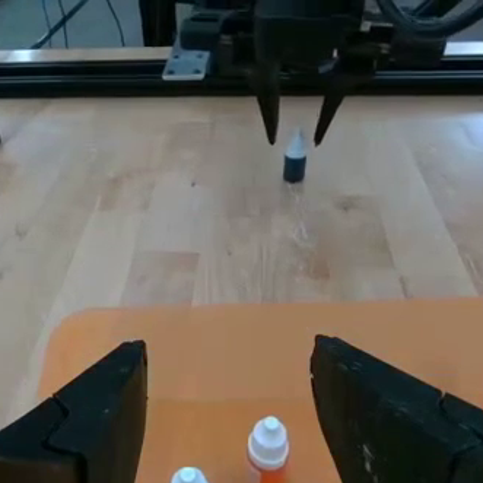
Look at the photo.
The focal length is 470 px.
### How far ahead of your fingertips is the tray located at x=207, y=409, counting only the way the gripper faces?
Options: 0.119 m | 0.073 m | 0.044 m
0.119 m

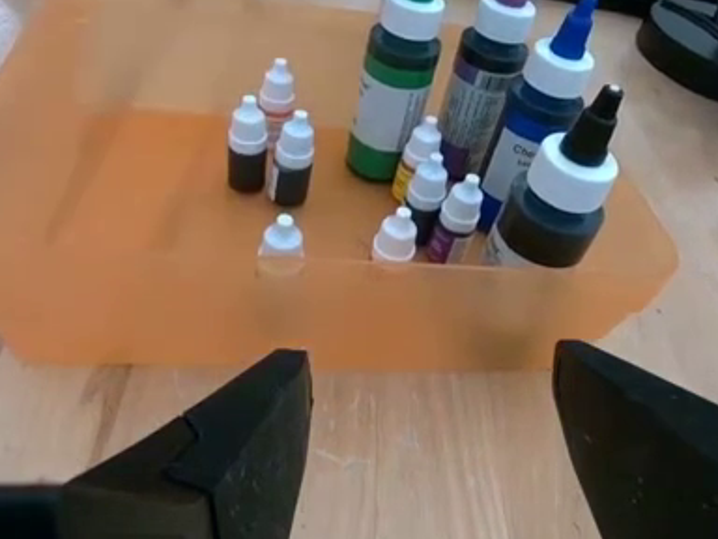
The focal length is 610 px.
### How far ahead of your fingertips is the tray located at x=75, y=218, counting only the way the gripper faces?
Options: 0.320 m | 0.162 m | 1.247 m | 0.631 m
0.162 m

